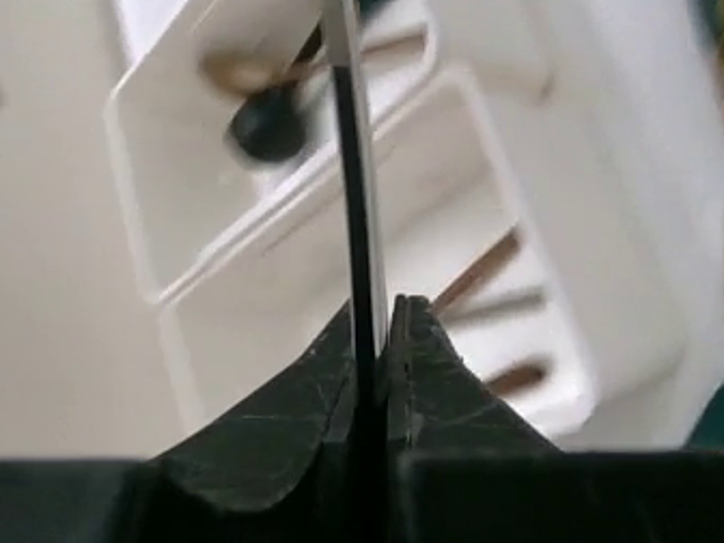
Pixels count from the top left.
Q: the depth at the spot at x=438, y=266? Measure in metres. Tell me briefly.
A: About 0.45 m.
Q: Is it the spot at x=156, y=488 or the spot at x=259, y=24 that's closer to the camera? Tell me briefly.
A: That would be the spot at x=156, y=488.
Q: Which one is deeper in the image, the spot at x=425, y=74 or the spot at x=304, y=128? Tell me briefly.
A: The spot at x=304, y=128 is more distant.
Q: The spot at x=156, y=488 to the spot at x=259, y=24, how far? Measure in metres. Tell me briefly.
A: Around 0.48 m, point to point.
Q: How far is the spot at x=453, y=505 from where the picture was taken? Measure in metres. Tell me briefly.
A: Maybe 0.03 m.
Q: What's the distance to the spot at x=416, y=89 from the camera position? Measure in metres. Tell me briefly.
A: Around 0.33 m.
